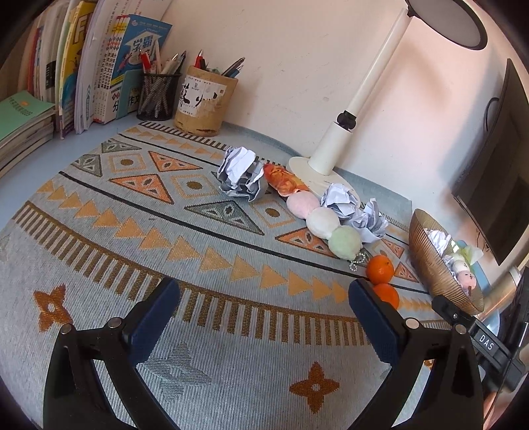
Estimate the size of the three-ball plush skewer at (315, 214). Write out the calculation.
Real size ~ 11.0 cm
Opposite edges: (292, 193), (358, 254)
Apparent size = sqrt((358 - 292)**2 + (254 - 193)**2) = 90 px
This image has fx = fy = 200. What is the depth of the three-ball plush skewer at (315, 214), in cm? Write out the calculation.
Depth = focal length * real size / apparent size = 200 * 11.0 / 90 = 24.4 cm
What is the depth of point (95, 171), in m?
0.176
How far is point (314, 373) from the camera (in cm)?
12.0
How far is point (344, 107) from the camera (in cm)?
35.6
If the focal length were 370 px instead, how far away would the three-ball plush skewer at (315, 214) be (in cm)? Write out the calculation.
Depth = focal length * real size / apparent size = 370 * 11.0 / 90 = 45.2 cm
